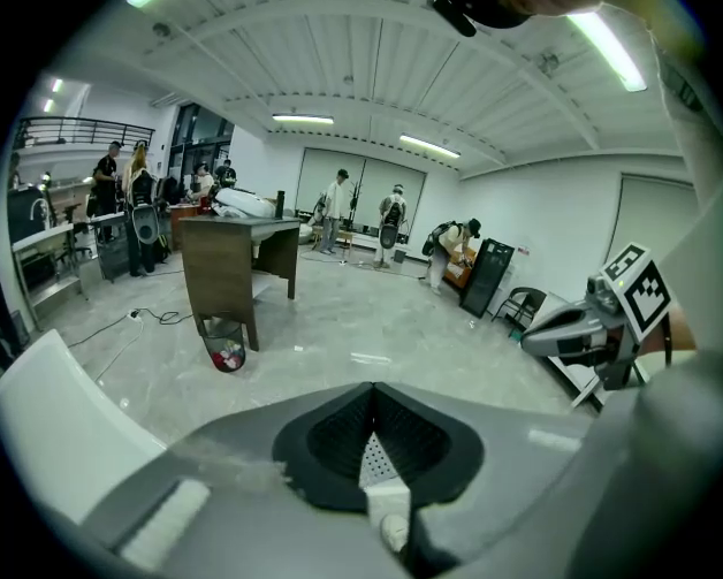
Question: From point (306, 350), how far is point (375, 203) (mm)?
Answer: About 4431 millimeters

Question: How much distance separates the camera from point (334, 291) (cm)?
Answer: About 194.8 centimeters

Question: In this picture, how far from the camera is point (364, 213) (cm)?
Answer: About 458.6 centimeters

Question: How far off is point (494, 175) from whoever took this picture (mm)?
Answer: About 2764 millimeters

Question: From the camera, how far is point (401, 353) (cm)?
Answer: About 119.5 centimeters

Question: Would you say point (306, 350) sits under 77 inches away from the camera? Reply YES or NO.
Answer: YES

